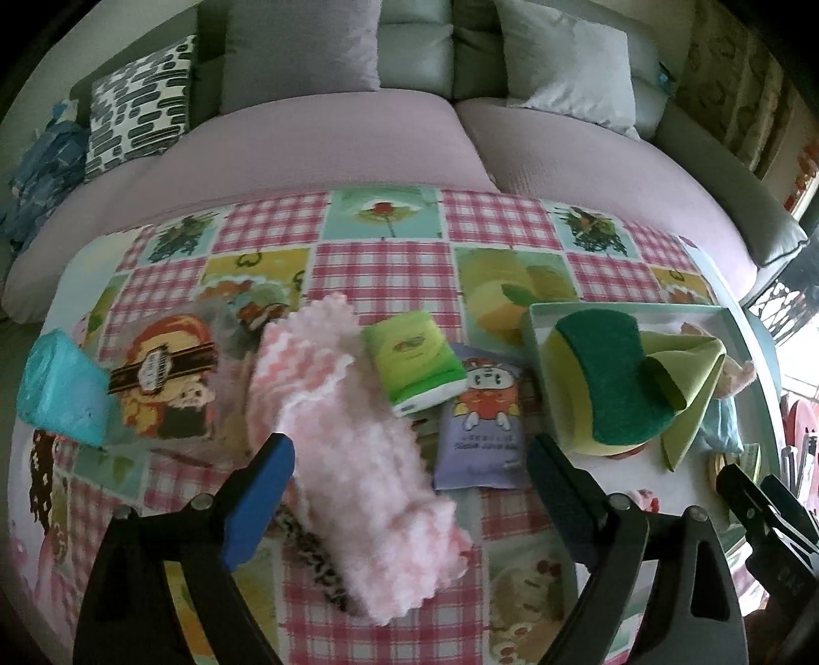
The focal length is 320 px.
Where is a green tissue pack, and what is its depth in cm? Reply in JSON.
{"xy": [414, 369], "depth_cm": 17.8}
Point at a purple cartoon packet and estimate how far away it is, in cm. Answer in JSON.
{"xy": [484, 424], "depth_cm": 18.1}
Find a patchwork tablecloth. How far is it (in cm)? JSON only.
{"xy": [388, 266], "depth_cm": 25.9}
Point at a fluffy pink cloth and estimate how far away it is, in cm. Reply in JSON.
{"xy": [352, 460], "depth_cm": 15.8}
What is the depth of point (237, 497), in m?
0.071
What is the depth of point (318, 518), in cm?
12.9
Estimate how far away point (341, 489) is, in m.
0.138
